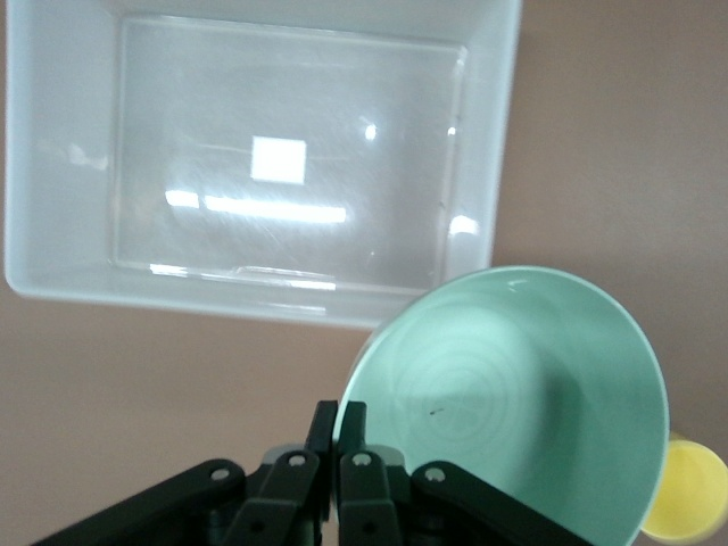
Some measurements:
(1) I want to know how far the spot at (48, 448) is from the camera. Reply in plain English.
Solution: Roughly 0.409 m from the viewpoint.
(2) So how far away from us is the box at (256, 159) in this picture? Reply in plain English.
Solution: About 0.381 m.
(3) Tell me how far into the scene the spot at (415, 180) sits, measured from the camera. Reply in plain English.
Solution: 0.382 m or so.
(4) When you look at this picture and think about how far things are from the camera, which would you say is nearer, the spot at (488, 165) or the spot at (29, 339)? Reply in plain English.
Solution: That would be the spot at (488, 165).
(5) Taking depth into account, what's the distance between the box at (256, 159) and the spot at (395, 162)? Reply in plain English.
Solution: My estimate is 0.120 m.
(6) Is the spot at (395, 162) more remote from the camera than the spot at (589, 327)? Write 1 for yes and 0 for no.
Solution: 1
